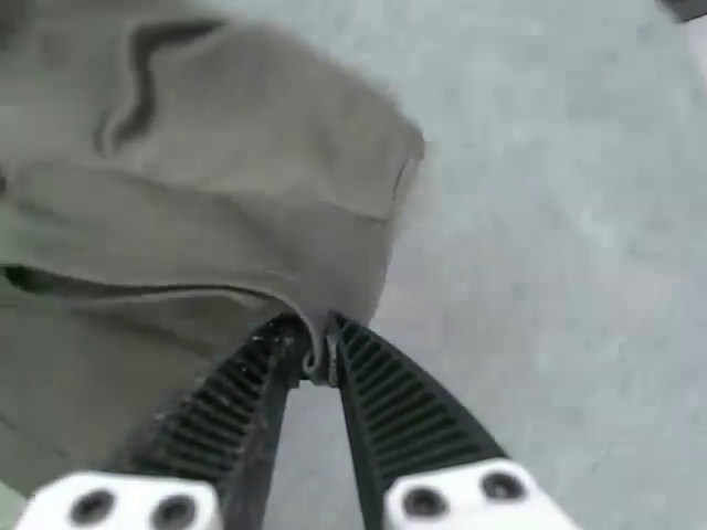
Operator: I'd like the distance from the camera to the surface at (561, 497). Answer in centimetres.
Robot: 34.1
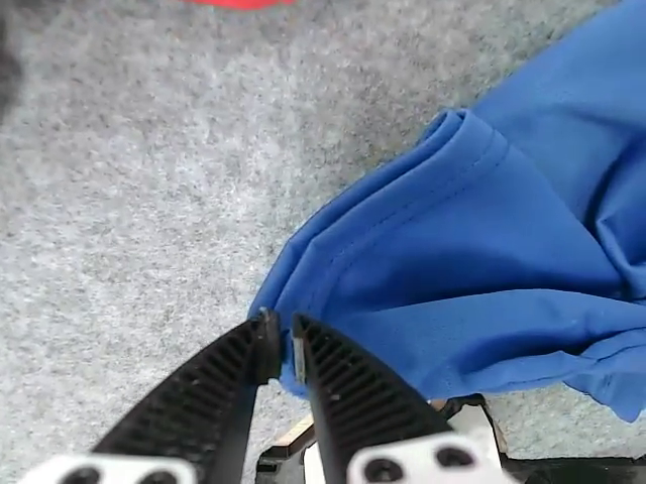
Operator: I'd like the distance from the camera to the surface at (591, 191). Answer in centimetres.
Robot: 16.3
